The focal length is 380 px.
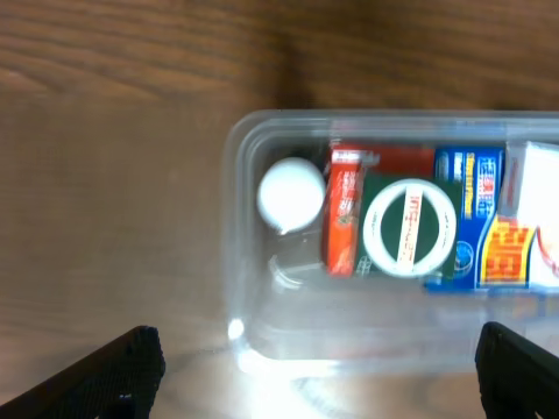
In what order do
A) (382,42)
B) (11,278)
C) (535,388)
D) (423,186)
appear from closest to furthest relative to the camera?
(535,388) → (423,186) → (382,42) → (11,278)

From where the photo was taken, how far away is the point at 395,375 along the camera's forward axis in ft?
0.991

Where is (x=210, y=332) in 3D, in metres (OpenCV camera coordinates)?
(-0.053, 0.095, 0.299)

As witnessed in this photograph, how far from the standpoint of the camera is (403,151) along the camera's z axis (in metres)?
0.259

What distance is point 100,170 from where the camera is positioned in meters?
0.287

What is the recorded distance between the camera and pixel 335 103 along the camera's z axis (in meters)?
0.279

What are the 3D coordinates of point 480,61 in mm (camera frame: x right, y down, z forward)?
(153, -113, 275)

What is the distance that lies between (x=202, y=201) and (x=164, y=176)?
0.033 m

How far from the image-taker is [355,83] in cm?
27.8

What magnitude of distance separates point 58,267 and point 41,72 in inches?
5.54

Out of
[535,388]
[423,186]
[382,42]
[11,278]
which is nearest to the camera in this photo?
[535,388]

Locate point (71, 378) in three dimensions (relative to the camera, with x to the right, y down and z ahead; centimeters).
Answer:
(-3.6, 3.0, 6.8)

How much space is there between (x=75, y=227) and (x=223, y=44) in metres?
0.173

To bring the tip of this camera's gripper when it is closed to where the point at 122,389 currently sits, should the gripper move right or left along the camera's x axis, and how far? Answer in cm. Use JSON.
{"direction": "left", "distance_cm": 3.9}

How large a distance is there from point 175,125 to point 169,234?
81 mm

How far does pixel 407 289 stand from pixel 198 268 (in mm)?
164

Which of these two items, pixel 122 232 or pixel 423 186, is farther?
pixel 122 232

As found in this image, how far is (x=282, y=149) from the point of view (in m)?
0.281

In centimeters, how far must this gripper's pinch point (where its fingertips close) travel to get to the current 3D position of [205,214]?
20.6

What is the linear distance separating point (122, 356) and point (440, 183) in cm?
19.9

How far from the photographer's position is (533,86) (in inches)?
10.86

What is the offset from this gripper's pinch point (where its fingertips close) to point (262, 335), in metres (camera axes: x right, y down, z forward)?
(-0.020, 0.065, 0.204)

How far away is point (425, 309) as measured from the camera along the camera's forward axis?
0.970 feet

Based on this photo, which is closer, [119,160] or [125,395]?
[125,395]

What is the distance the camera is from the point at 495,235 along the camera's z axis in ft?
0.843

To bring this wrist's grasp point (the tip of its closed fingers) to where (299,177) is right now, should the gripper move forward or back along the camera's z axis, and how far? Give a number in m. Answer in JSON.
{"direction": "forward", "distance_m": 0.075}

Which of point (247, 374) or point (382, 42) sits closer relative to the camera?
point (382, 42)
